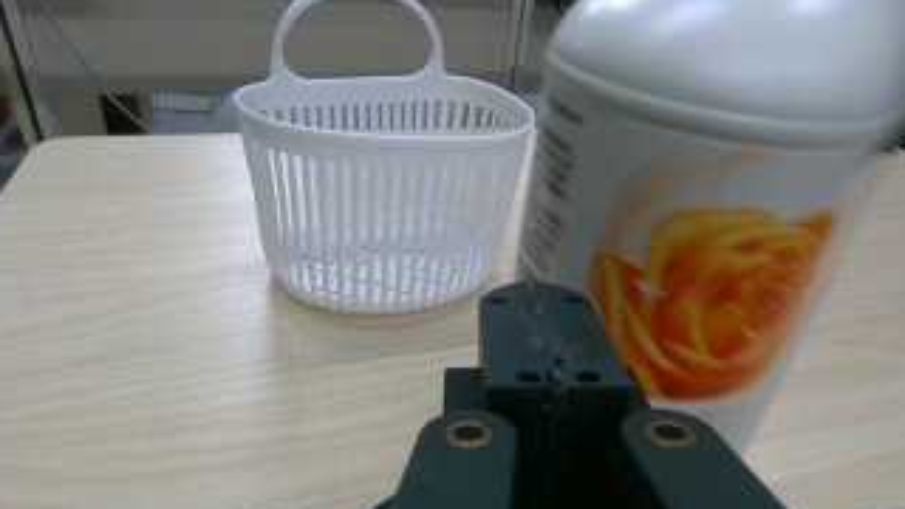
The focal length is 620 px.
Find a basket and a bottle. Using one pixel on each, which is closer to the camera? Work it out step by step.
Basket: pixel (386, 156), depth ≈ 25.5 cm
Bottle: pixel (745, 63), depth ≈ 10.4 cm
Depths: 10.4 < 25.5
Answer: bottle
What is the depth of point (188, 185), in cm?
40.5
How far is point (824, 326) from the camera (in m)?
0.354
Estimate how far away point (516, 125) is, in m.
0.319
